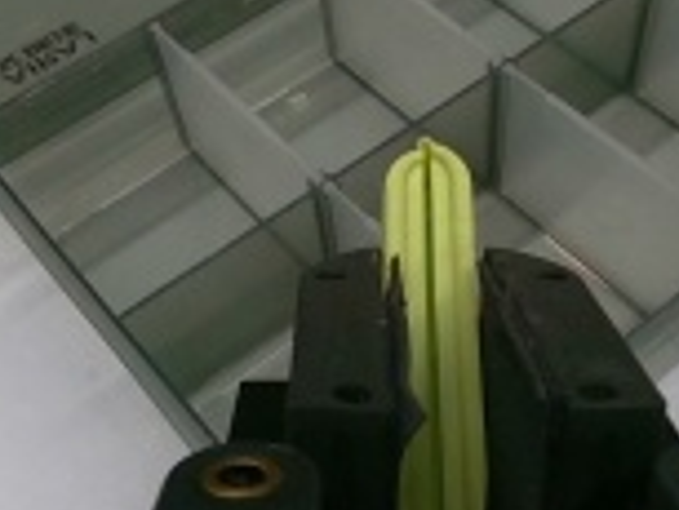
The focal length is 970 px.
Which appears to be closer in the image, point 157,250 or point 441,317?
point 441,317

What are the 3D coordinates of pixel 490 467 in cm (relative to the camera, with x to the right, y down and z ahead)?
(1.5, 2.1, 9.4)

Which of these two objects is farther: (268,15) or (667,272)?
(268,15)

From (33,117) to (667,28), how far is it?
0.147m

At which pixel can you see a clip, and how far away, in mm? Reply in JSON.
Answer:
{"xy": [441, 334], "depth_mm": 99}

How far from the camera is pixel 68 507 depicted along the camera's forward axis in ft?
0.652

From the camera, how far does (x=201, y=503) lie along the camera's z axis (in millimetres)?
69

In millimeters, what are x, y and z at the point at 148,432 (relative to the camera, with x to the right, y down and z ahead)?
(-41, 39, 207)

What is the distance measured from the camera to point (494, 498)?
9.1 cm

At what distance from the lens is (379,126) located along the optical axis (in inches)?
9.93

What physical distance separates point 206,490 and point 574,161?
150mm

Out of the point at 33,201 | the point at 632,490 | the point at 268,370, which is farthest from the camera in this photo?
the point at 33,201

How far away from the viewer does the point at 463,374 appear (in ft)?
0.321

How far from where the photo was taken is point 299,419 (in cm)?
7.8

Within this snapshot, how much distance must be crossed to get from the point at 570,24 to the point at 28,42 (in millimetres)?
155

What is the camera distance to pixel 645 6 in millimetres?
227

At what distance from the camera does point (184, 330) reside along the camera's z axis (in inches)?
7.54
